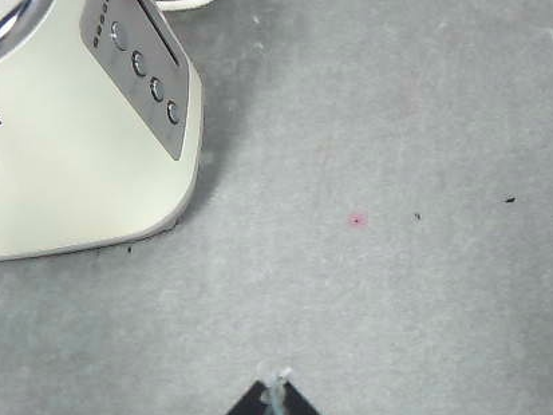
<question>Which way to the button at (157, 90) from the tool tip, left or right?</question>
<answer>Left</answer>
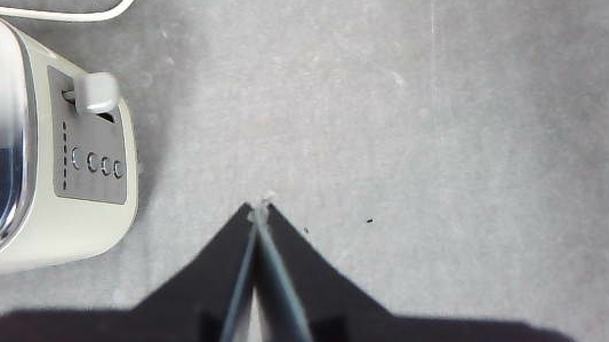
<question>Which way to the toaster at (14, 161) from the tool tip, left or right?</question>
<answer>Left</answer>
